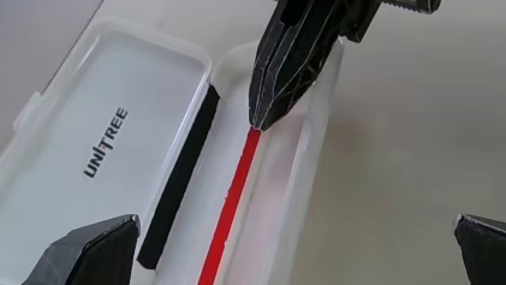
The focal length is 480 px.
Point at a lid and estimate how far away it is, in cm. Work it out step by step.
Location: (89, 158)
Edges: (16, 123), (155, 205)
Apparent size = √((155 − 16)² + (205 − 123)²) = 161 px
Actual size ≈ 8.7 cm
Distance = focal length × actual size / apparent size = 480 × 8.7 / 161 = 25.9 cm
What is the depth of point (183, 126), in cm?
28.7
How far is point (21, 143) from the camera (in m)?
0.25
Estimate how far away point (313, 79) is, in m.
0.24
